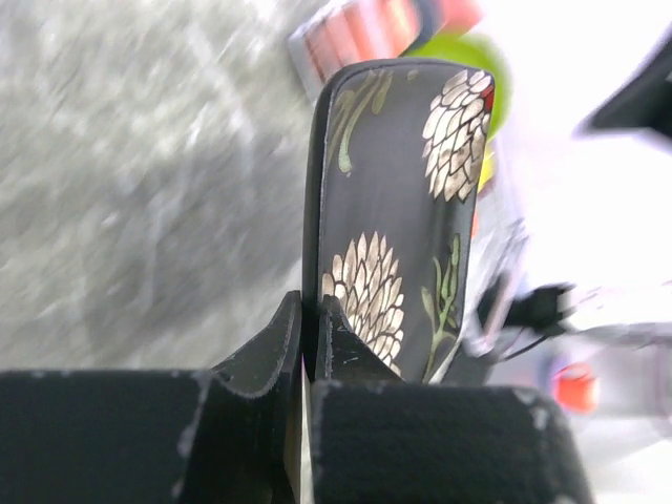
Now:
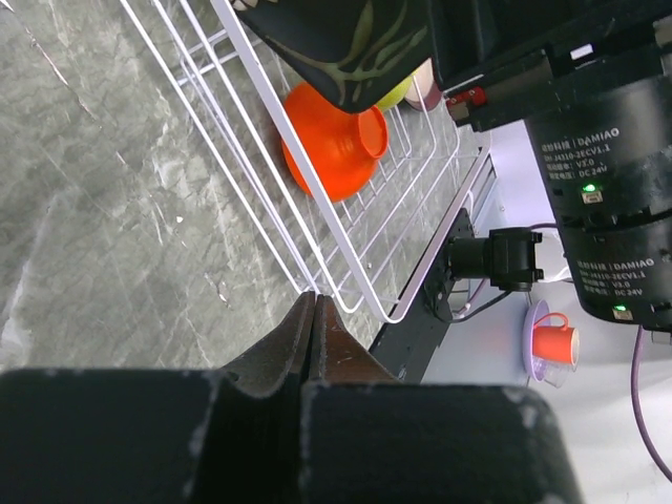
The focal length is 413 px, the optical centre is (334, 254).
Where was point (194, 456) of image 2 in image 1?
on the gripper
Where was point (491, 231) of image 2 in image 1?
[530, 292]
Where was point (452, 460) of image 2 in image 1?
on the gripper
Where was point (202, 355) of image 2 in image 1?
hidden
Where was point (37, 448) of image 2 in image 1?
on the gripper
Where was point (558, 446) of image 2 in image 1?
on the gripper
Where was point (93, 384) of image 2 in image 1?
on the gripper
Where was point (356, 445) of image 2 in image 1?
on the gripper
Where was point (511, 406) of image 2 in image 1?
on the gripper
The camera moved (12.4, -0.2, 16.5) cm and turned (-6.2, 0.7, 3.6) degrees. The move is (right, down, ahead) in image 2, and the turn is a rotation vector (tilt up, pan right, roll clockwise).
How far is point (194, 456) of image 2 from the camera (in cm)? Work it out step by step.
In image 1: it moves with the camera, so can't triangulate
Depth by eye: about 3.2 cm
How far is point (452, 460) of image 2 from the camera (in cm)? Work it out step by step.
In image 1: it moves with the camera, so can't triangulate
Depth by eye: about 3.0 cm
